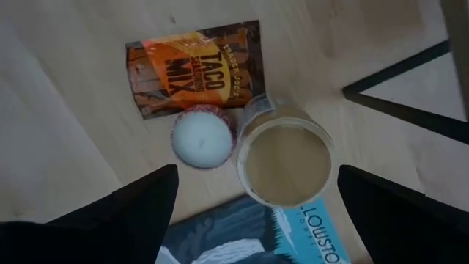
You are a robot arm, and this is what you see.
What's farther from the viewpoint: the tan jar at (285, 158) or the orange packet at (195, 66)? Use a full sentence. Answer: Of the tan jar at (285, 158) and the orange packet at (195, 66), the more remote from the camera is the orange packet.
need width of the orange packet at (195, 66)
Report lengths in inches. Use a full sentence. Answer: The estimated width of the orange packet at (195, 66) is 2.6 in.
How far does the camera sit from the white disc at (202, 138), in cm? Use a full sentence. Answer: From where the picture was taken, the white disc at (202, 138) is about 21.9 cm away.
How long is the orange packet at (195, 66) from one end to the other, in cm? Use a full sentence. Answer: The overall length of the orange packet at (195, 66) works out to 12.5 cm.
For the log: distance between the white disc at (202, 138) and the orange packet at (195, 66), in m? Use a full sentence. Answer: The direct distance between the white disc at (202, 138) and the orange packet at (195, 66) works out to 0.067 m.
